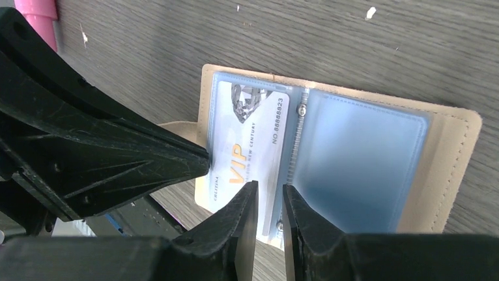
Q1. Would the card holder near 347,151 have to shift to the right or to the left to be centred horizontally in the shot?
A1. left

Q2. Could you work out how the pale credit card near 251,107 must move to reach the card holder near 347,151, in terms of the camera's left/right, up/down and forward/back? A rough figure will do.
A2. 5cm to the right, 3cm down, 3cm back

